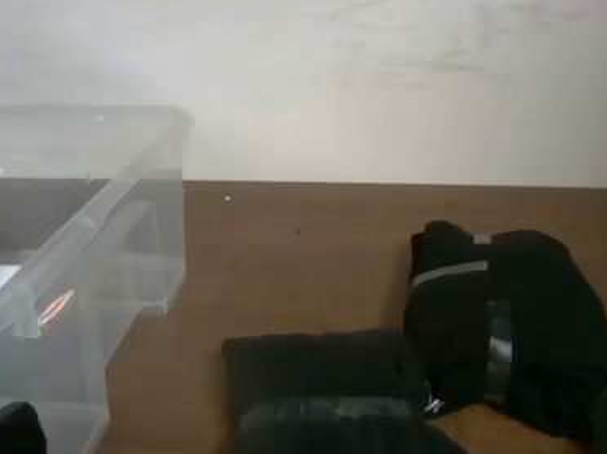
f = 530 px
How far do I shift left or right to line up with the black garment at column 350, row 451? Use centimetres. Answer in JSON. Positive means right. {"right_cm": 2.5}
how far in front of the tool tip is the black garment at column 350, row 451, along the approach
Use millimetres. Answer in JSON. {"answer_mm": 115}
